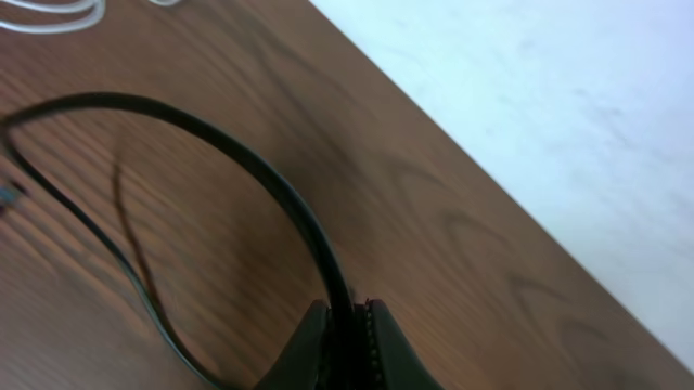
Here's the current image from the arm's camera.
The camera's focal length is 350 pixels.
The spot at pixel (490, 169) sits 0.44 m from the camera.
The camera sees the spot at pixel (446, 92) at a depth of 0.40 m.
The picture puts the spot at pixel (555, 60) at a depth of 0.32 m.
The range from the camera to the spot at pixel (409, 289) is 0.34 m.
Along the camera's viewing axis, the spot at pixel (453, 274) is 0.37 m out.
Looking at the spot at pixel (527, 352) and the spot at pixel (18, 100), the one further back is the spot at pixel (527, 352).
